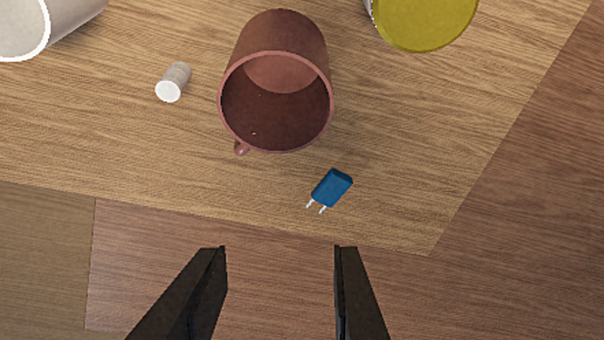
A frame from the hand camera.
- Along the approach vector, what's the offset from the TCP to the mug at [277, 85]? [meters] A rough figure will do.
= 0.30
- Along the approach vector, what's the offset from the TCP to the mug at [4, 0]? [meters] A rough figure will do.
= 0.23
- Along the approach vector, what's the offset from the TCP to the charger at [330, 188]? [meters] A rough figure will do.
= 0.33
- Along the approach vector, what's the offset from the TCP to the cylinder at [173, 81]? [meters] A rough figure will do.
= 0.25
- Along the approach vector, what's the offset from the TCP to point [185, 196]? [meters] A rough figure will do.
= 0.34
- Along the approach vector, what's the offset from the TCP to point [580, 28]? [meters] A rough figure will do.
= 0.30
